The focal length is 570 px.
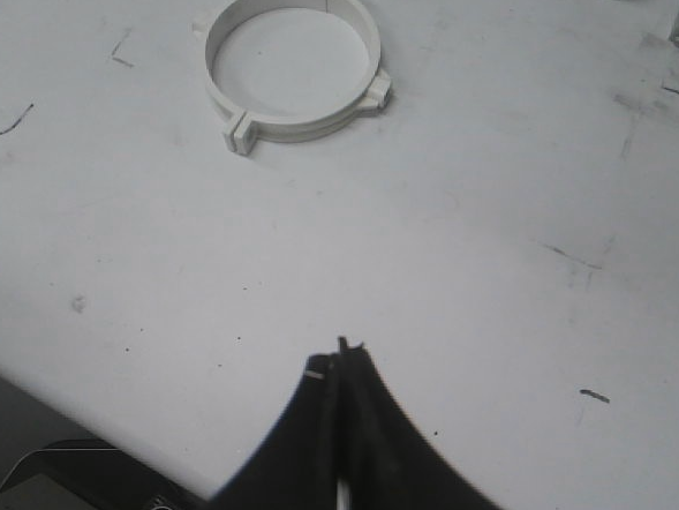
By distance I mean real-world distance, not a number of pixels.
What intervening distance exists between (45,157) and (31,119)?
0.033 m

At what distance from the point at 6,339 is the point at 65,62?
195mm

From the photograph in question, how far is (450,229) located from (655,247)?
12.0 centimetres

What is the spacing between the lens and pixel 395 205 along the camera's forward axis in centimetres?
35.2

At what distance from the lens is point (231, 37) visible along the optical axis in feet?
1.309

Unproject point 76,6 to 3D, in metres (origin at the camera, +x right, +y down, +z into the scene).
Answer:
(-0.192, -0.182, 0.411)

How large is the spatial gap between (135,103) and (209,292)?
147mm

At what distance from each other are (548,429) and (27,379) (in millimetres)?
281

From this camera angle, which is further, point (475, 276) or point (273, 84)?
point (273, 84)

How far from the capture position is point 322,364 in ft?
0.371

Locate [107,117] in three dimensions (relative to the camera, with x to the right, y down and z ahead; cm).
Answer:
(-15.4, -9.2, 37.6)

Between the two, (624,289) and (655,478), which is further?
(624,289)

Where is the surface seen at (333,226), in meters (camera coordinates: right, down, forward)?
(-0.004, -0.017, 0.347)

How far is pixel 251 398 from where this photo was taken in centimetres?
30.9

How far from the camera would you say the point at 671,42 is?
1.306 ft

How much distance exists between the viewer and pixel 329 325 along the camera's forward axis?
32.4 cm

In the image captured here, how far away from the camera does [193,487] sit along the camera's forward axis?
0.296 metres

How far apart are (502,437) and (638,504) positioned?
71 mm

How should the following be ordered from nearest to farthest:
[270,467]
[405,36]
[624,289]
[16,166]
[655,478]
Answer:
[270,467] → [655,478] → [624,289] → [16,166] → [405,36]

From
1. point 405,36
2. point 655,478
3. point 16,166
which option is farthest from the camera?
point 405,36

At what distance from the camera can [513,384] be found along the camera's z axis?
0.313 meters

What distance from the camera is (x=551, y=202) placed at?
1.157 ft

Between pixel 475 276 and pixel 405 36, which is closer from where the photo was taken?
pixel 475 276
